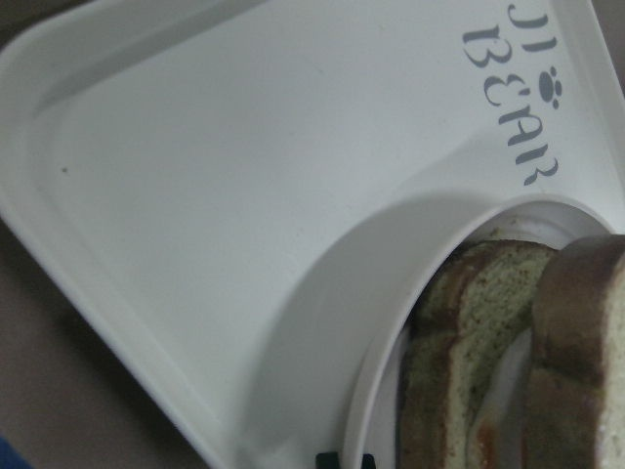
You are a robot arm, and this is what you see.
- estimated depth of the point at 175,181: 133 millimeters
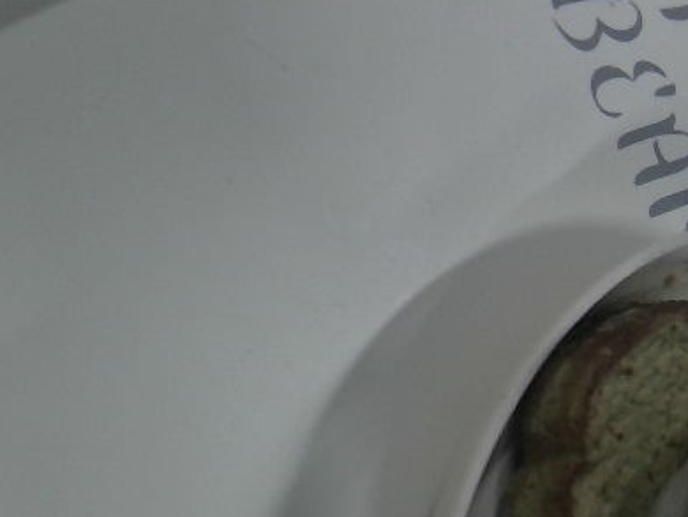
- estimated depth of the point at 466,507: 167 millimeters
